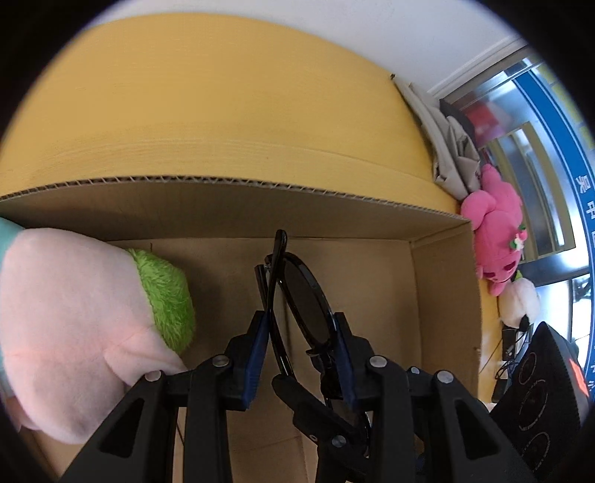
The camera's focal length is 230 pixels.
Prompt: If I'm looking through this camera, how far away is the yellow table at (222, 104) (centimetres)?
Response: 18.3 cm

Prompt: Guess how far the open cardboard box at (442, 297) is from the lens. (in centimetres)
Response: 20.2 cm

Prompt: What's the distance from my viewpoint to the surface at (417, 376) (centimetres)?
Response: 6.3 cm

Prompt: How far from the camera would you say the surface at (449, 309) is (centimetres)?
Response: 19.4 cm

